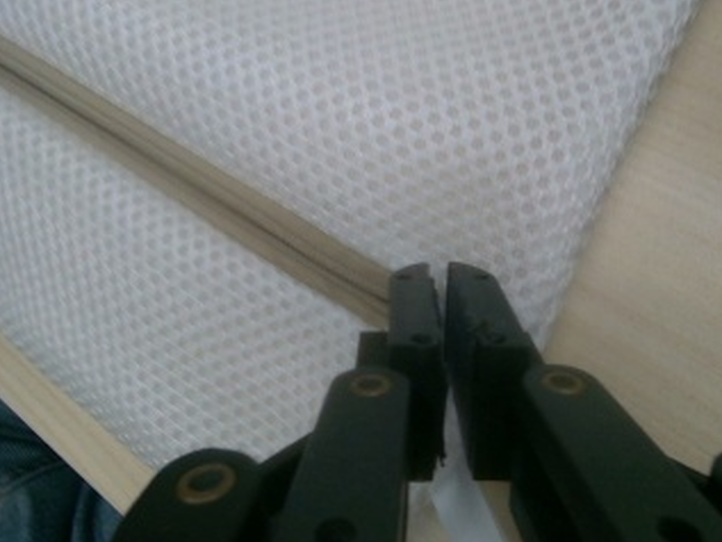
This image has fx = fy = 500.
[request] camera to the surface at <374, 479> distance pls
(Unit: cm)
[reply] around 5.2 centimeters
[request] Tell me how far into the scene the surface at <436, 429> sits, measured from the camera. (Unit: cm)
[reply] around 7.2 centimeters
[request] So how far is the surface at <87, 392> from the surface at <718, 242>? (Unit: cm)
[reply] around 16.4 centimeters
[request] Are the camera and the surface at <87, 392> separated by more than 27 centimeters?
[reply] no
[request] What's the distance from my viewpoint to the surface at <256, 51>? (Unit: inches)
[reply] around 5.1 inches
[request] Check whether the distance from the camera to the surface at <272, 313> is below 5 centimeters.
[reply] no
